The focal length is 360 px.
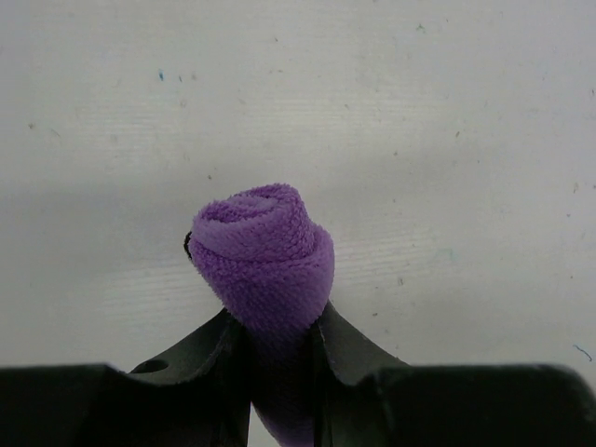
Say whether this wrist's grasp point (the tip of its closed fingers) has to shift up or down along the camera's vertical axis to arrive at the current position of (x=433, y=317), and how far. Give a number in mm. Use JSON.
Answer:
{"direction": "down", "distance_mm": 41}

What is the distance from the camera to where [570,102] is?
24.5 cm

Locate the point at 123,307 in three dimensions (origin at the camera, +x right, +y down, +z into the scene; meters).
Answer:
(-0.114, 0.051, 0.228)

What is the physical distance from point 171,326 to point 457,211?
8.10 inches

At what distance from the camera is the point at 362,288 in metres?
0.25

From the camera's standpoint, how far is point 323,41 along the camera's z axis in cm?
21.6

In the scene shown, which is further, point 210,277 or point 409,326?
point 409,326

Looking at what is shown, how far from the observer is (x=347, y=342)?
0.09 meters

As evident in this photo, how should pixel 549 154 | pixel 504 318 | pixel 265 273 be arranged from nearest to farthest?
1. pixel 265 273
2. pixel 549 154
3. pixel 504 318

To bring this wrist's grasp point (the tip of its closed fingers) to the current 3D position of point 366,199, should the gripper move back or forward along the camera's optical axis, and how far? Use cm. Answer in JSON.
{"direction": "forward", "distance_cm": 8.9}

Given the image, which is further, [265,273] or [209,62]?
[209,62]

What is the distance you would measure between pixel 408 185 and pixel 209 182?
12.8 centimetres

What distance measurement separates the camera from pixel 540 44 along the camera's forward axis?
235 millimetres

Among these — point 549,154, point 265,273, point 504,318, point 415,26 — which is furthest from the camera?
point 504,318

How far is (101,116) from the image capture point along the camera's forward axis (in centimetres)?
20.6

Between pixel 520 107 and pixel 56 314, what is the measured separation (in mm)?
328

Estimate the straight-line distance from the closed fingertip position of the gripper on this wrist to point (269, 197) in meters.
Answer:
0.05

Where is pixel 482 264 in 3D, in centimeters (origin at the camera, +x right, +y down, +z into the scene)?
(12.8, 2.7, 25.9)

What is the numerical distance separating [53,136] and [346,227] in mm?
182

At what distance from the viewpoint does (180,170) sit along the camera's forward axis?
21.7cm

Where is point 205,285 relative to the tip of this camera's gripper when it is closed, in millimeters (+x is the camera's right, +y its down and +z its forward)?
(-55, 13, 84)

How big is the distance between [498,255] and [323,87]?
171 millimetres

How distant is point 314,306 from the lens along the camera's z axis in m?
0.11

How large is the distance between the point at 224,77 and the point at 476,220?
19.0 centimetres

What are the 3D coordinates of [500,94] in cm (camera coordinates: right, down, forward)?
(13.0, -8.7, 23.7)

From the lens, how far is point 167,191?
218 millimetres

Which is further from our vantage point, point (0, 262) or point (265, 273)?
point (0, 262)
